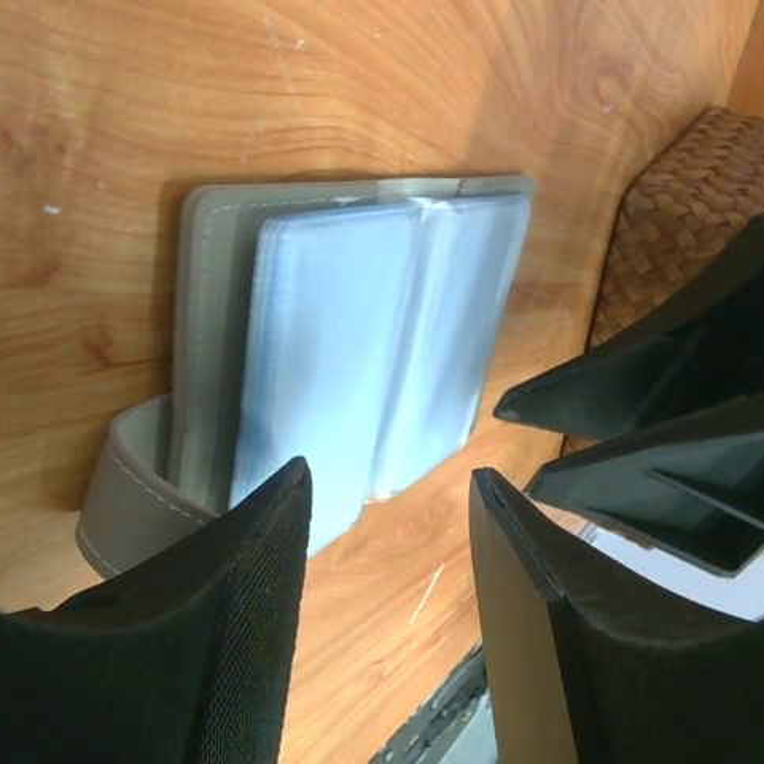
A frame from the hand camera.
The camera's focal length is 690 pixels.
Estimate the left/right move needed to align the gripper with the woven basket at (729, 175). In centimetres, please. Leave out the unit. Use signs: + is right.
18
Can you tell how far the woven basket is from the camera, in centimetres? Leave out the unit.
38
